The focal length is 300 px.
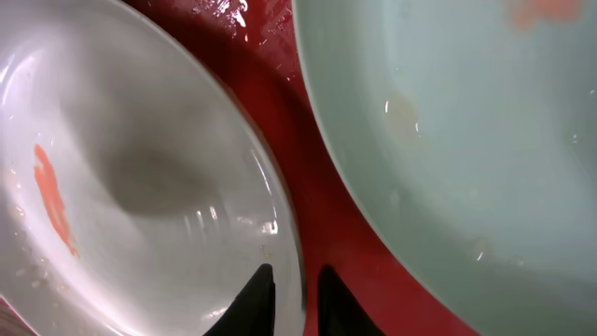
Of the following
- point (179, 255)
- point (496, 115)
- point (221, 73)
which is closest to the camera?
point (496, 115)

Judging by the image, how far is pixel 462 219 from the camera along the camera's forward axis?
0.279 feet

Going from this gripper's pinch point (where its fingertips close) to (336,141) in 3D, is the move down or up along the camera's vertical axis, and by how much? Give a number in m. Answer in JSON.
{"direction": "up", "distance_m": 0.042}

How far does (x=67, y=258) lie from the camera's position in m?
0.157

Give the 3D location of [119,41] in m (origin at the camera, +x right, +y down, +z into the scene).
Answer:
(-0.058, -0.041, 0.099)

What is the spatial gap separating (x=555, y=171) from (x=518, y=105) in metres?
0.019

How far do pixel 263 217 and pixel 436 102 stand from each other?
0.217ft

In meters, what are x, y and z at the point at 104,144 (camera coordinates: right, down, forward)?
(-0.077, -0.009, 0.121)

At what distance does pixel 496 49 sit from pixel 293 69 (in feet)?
0.170

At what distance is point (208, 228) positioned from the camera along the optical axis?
11.5 centimetres

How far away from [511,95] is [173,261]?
0.432ft

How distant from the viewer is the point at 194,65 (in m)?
0.093

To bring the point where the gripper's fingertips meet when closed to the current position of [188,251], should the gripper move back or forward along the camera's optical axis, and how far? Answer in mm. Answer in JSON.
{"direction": "forward", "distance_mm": 29}

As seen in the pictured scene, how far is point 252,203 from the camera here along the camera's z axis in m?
0.108

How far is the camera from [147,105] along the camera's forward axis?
0.345 feet

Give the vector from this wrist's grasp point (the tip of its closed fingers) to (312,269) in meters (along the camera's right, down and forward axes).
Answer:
(0.007, 0.003, 0.017)

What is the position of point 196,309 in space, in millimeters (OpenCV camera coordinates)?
(-44, 63, 134)

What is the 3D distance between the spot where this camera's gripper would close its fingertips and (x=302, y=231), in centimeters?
1.9

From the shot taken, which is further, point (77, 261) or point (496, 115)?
point (77, 261)

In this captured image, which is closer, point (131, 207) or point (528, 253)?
point (528, 253)

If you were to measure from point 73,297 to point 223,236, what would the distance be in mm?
114

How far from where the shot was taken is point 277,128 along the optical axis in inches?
3.89

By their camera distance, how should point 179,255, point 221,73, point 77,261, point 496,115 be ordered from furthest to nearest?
point 77,261 → point 179,255 → point 221,73 → point 496,115

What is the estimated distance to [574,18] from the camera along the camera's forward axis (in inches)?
2.44

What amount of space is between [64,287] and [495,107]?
21.1cm

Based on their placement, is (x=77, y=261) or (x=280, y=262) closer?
(x=280, y=262)

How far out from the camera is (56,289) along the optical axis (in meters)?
0.163
